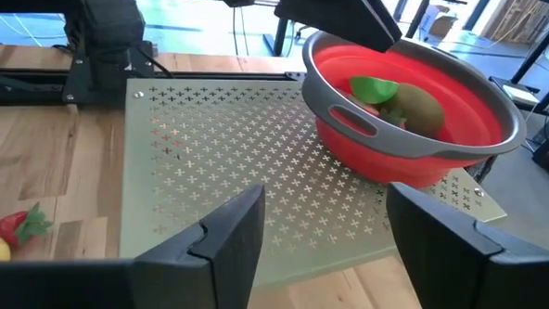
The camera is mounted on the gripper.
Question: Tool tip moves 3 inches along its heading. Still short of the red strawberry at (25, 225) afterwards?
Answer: yes

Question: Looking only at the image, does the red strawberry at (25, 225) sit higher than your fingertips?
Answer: no

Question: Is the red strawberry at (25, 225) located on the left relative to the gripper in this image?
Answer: yes

